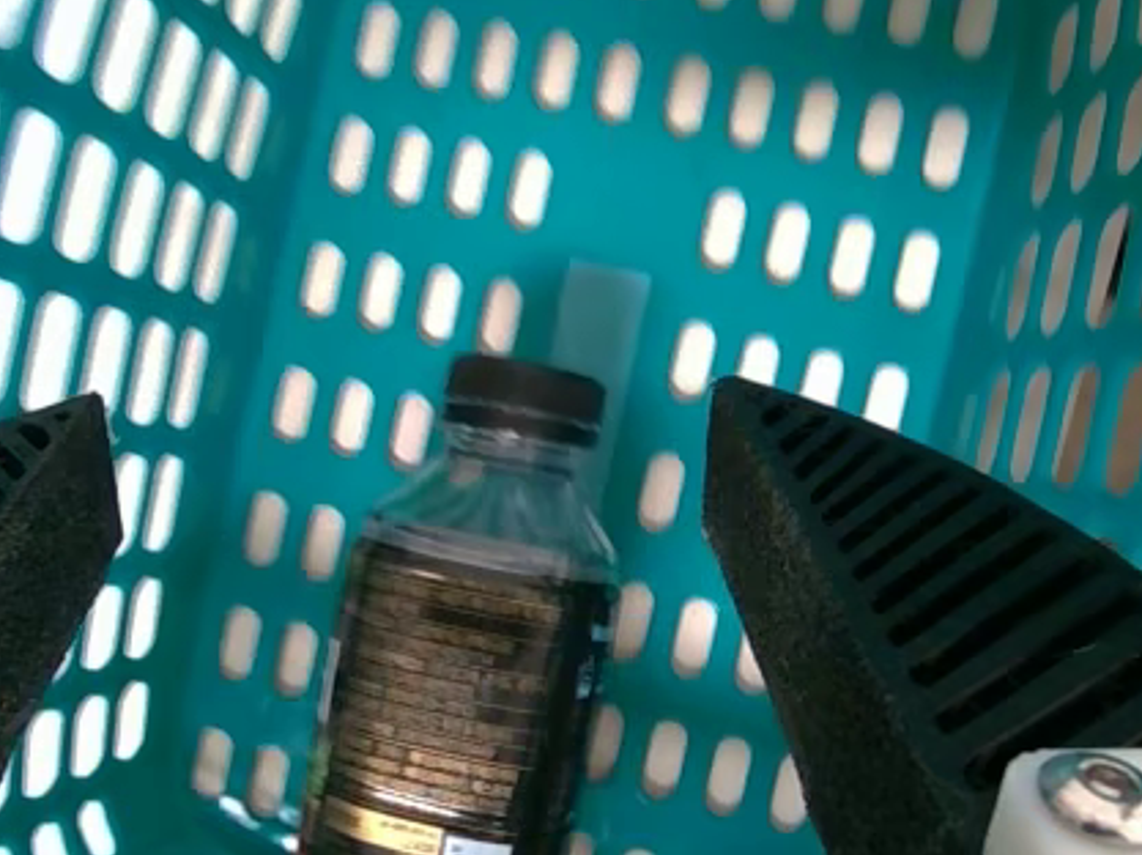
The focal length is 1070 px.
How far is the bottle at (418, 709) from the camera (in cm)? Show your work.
True span ≈ 6.1 cm
Edge pixels: (324, 691), (585, 743)
Span in pixels = √((585 - 324)² + (743 - 691)²) = 266 px
Distance = focal length × true span / span in pixels = 1070 × 6.1 / 266 = 24.5 cm
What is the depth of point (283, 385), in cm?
31.0
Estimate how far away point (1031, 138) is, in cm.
27.4
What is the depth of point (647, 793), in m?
0.30
